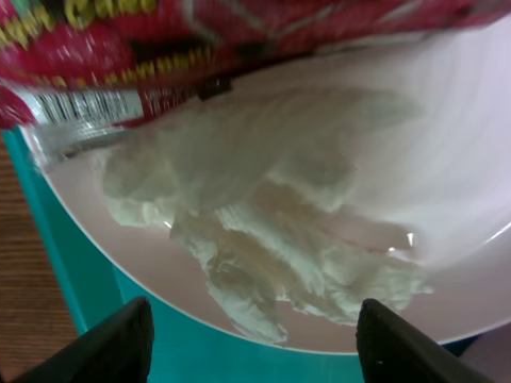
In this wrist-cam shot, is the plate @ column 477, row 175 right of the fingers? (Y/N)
Y
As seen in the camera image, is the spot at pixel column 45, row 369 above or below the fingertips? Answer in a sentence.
The spot at pixel column 45, row 369 appears below the fingertips in the camera image.
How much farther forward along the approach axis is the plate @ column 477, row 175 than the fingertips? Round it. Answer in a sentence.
In the gripper's forward direction, the gap from the tips to the plate @ column 477, row 175 measures 3 centimetres.
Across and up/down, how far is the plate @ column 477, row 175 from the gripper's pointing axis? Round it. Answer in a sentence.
The in-plane displacement from the gripper axis to the plate @ column 477, row 175 amounts to 7 centimetres right and 3 centimetres up.
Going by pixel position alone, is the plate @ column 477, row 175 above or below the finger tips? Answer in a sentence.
The plate @ column 477, row 175 appears above the finger tips in the photo.
